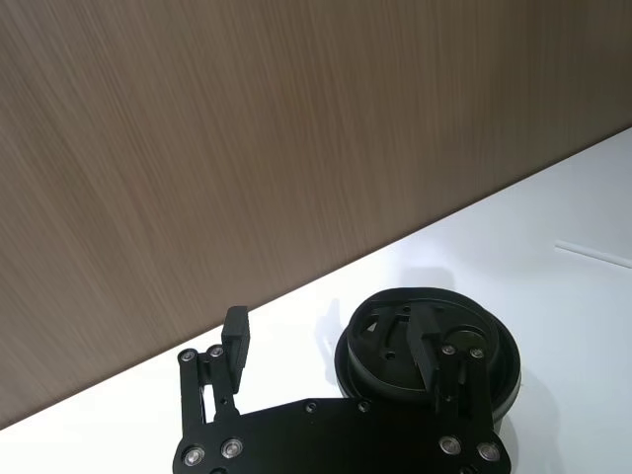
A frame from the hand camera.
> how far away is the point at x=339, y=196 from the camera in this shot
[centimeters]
It's roughly 42 centimeters from the lens.
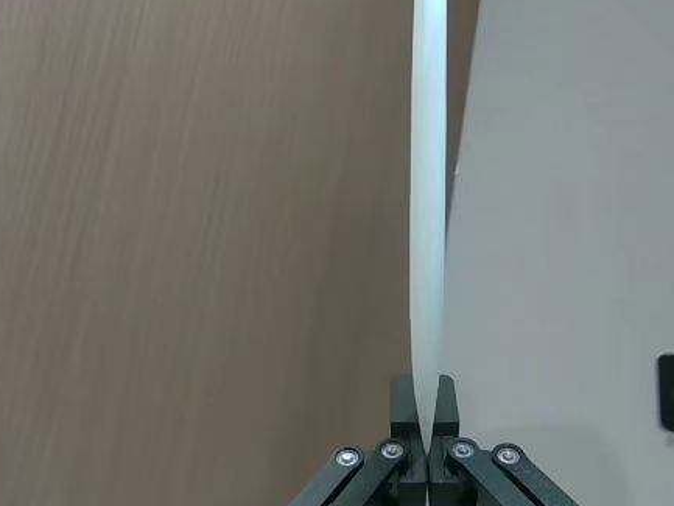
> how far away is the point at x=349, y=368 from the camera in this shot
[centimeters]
It's roughly 72 centimeters from the lens.
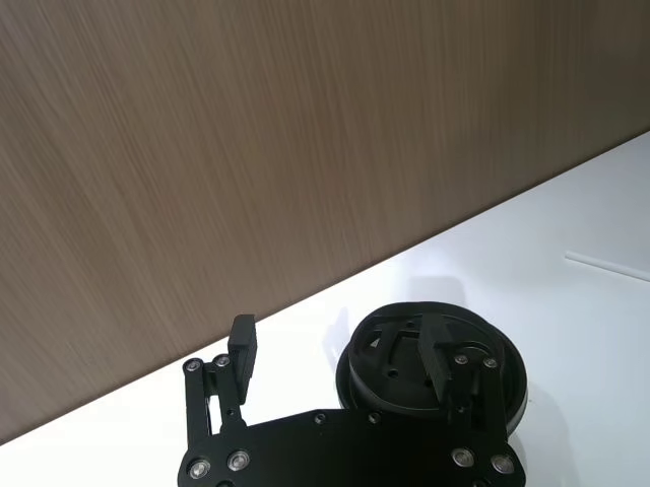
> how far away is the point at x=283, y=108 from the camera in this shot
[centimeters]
It's roughly 36 centimeters from the lens.
